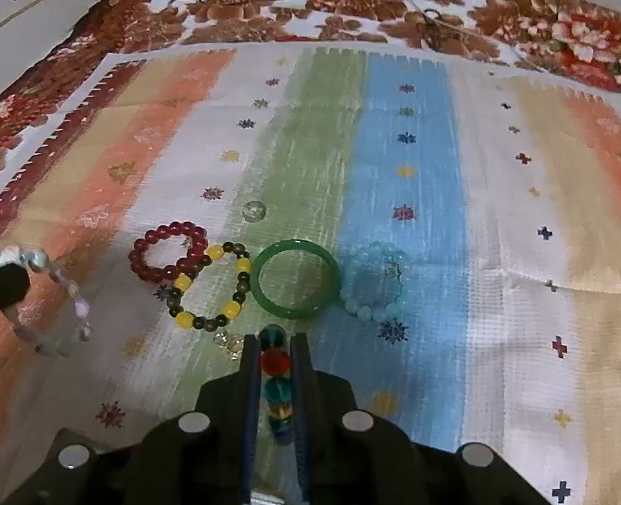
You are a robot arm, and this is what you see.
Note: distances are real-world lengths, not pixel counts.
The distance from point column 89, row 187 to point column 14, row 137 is 30.1 centimeters.
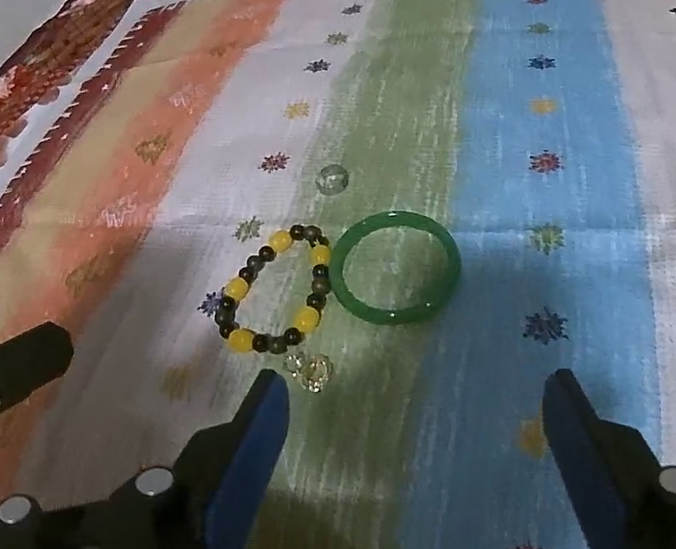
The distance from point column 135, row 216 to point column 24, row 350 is 25.8 centimeters.
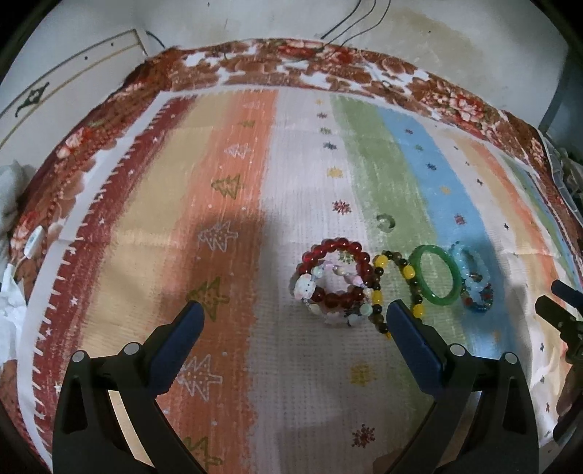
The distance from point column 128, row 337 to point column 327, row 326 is 17.9 centimeters.
